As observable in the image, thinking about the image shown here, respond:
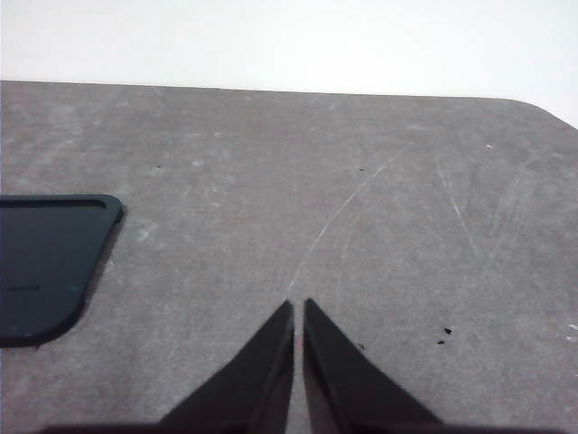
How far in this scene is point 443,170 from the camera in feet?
1.588

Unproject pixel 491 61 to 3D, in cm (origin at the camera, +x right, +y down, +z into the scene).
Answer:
(33.7, -26.5, 70.6)

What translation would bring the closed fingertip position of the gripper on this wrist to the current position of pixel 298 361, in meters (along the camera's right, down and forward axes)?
(0.000, 0.059, 0.125)

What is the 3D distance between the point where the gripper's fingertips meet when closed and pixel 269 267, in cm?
19.6

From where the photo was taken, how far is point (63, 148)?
1.511 ft

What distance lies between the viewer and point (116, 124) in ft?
1.736

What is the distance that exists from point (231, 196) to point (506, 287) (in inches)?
9.96

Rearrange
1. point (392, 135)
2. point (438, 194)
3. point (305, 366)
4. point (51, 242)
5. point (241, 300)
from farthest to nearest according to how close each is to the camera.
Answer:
point (392, 135)
point (438, 194)
point (51, 242)
point (241, 300)
point (305, 366)

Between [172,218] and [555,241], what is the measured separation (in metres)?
0.349

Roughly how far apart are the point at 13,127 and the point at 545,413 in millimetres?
598

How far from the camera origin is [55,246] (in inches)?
12.39

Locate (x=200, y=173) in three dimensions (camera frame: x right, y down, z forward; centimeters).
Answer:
(-10.2, -4.6, 43.7)

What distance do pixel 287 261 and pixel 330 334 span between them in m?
0.228

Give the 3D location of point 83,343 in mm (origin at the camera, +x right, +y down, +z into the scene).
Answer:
(-128, 77, 247)

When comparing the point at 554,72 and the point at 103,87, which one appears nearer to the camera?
the point at 103,87

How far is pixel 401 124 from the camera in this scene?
0.607 metres

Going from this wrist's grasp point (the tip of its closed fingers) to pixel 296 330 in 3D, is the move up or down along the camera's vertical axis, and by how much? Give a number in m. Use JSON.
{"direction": "down", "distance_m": 0.046}

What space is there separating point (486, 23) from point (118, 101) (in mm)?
594

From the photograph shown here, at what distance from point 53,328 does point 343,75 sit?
23.21 inches

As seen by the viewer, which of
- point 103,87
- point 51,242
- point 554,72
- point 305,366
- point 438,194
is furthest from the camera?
point 554,72

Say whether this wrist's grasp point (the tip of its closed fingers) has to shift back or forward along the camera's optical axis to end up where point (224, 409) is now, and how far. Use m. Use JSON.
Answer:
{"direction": "back", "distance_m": 0.053}

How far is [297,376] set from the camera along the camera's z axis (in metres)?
0.239

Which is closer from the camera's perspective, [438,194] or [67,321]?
[67,321]

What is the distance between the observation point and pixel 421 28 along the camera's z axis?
666mm

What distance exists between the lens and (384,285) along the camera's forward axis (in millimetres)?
310

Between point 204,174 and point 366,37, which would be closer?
point 204,174

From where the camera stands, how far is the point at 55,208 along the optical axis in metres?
0.356
